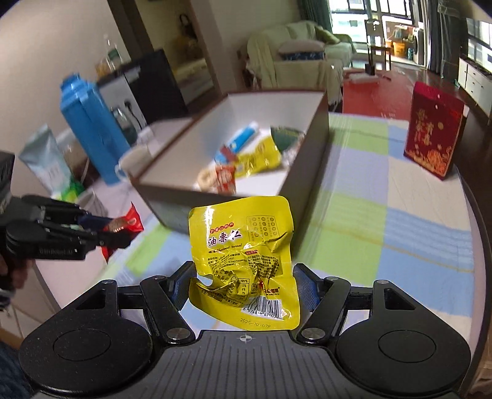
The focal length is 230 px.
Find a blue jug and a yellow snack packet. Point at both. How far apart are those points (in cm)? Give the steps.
Blue jug: pixel (98, 132), depth: about 48.9 cm
Yellow snack packet: pixel (265, 157), depth: about 44.3 cm
Difference in the image plane: about 44.0 cm
Depth difference = 48.9 - 44.3 = 4.6 cm
Distance = sqrt(difference in the image plane^2 + depth difference^2) = sqrt(44.0^2 + 4.6^2) = 44.2 cm
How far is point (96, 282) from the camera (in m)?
0.370
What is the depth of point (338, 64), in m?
2.041
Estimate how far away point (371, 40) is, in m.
2.821
